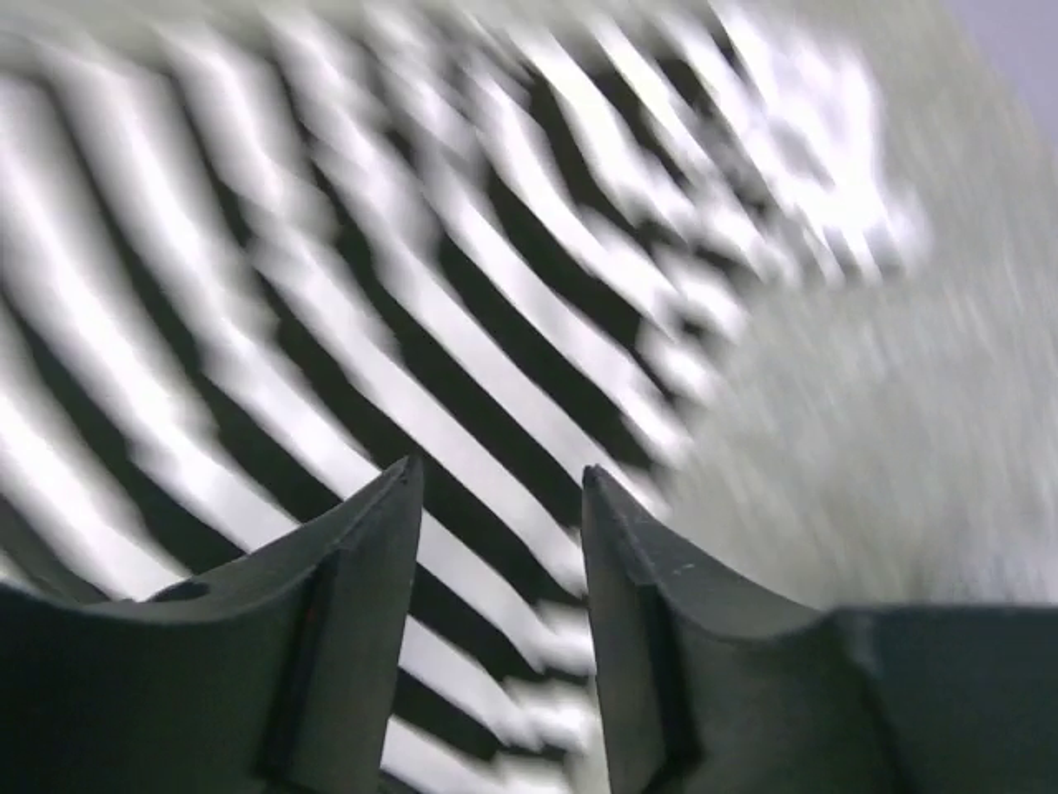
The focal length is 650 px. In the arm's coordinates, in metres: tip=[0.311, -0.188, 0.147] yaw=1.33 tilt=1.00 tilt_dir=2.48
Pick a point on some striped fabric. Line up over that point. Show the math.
Striped fabric: pixel (314, 252)
Where the gripper would land: (335, 442)
Error right in the image ≈ -0.010 m
Error up in the image ≈ 0.077 m
Image right, in the arm's axes = (cos(yaw), sin(yaw)) = (cos(1.33), sin(1.33)) = (0.238, 0.971)
Image up, in the arm's axes = (-sin(yaw), cos(yaw)) = (-0.971, 0.238)
Move = error right * image right + error up * image up = -0.010 * (0.238, 0.971) + 0.077 * (-0.971, 0.238) = (-0.077, 0.009) m
Target = tip + move = (0.311, -0.188) + (-0.077, 0.009) = (0.234, -0.179) m
Length of the move = sqrt((-0.077)^2 + 0.009^2) = 0.078 m
Lined up already (within 0.02 m)? 0.078 >= 0.02, so no
